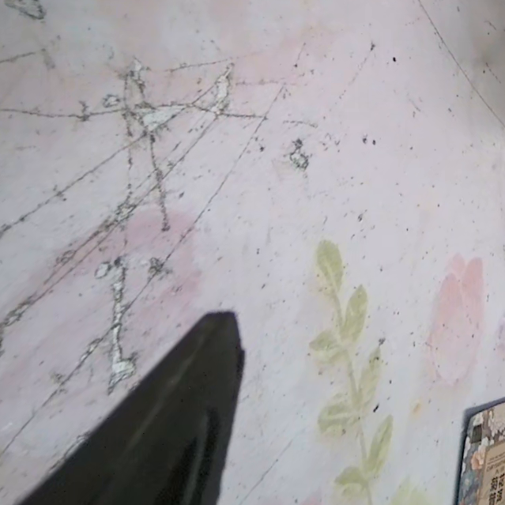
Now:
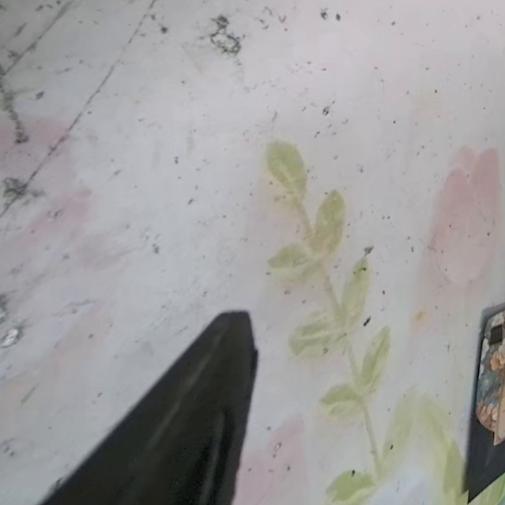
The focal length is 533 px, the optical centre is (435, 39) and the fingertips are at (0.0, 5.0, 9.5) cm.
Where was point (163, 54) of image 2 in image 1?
[259, 167]
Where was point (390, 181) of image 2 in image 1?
[400, 280]
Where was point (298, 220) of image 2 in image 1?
[333, 309]
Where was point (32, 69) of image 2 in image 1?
[179, 175]
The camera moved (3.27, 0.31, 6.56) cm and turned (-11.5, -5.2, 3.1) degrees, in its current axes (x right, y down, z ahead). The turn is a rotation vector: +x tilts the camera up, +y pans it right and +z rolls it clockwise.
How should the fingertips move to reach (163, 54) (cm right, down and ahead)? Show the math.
Match in image 1: (259, 167)
Lens distortion: small
With the camera's turn undone = (259, 167) rotated by (11.5, 5.2, -3.1) degrees = (319, 63)
Shift in x = 319 - 163 = 156 px
Pixels from centre = 319 - 435 = -116 px
Depth = (focal length * move right - pixels from centre * move ahead) / shift = (533 * 3.27 - (-116) * 6.56) / 156 = (1742.91 - (-760.96)) / 156 = 2503.87 / 156 = 16.1 cm
Right of the camera = (x - centre x) * depth / focal length = (163 - 435) * 16.1 / 533 = -8.2 cm
Down from the camera = (y - centre y) * depth / focal length = (54 - 39) * 16.1 / 533 = 0.5 cm
Offset = (right, down, depth) - fingertips = (-8.2, 0.5, 16.1) - (0.0, 5.0, 9.5) = (-8.2, -4.5, 6.6) cm
Would closing now pinch that exact spot? no
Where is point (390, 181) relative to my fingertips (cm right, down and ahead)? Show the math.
Match in image 1: (400, 280)
Lens distortion: small
With the camera's turn undone = (400, 280) rotated by (11.5, 5.2, -3.1) degrees = (459, 160)
Shift in x = 459 - 390 = 69 px
Pixels from centre = 459 - 435 = 24 px
Depth = (focal length * move right - pixels from centre * move ahead) / shift = (533 * 3.27 - 24 * 6.56) / 69 = (1742.91 - 157.44) / 69 = 1585.47 / 69 = 23.0 cm
Right of the camera ≈ -1.9 cm
Down from the camera ≈ 5.7 cm
Offset = (right, down, depth) - fingertips = (-1.9, 5.7, 23.0) - (0.0, 5.0, 9.5) = (-1.9, 0.7, 13.5) cm
Would closing now pinch that exact spot? no
